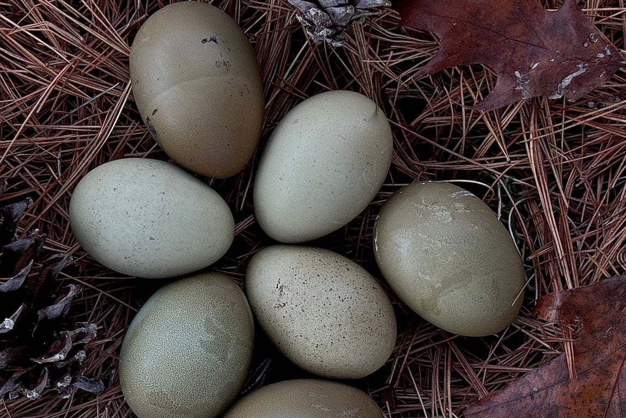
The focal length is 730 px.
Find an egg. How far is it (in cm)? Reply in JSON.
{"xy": [149, 219], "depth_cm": 22.4}
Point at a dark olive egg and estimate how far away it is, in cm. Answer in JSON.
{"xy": [450, 258], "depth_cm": 22.6}
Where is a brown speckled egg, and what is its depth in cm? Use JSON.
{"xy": [187, 352], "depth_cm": 22.2}
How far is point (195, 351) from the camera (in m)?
0.222
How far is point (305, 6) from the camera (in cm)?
21.4
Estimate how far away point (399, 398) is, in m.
0.254
